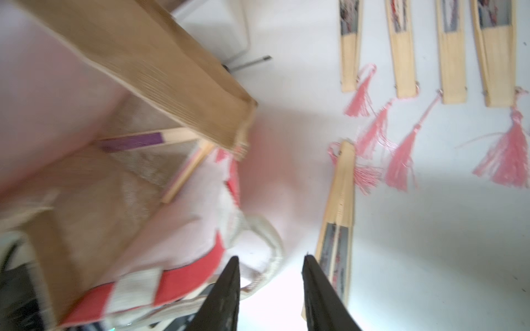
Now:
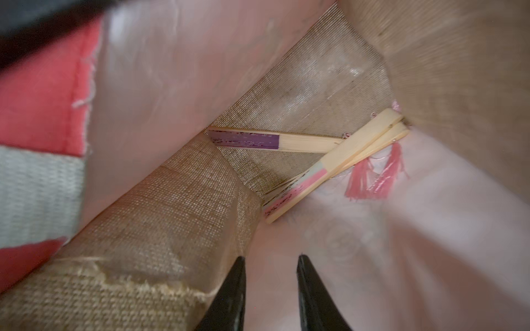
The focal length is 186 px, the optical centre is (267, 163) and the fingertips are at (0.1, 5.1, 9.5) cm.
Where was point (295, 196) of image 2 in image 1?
[178, 181]
